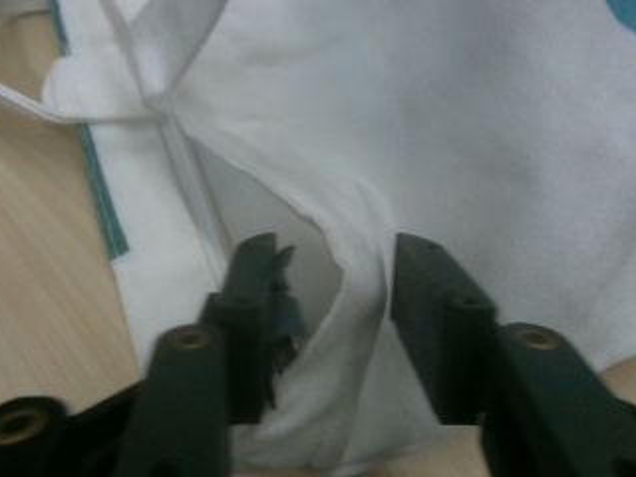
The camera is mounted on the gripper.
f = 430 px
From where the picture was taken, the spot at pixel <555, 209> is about 7in away.
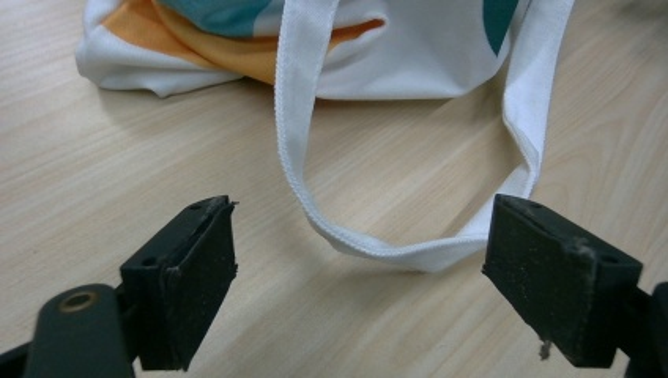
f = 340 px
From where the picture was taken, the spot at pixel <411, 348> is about 5in away.
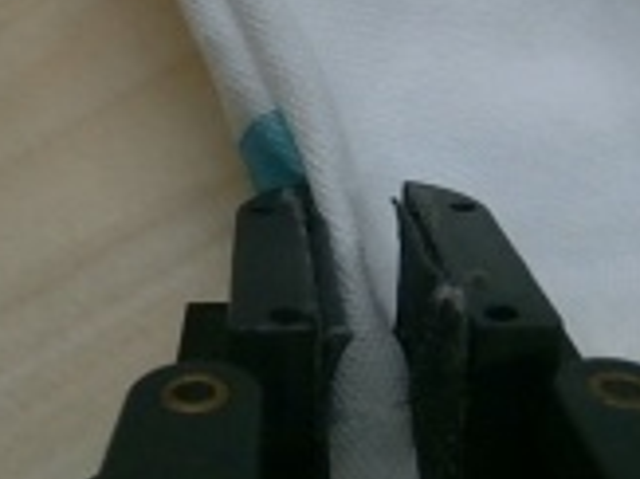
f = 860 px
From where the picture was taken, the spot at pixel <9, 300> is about 5in away.
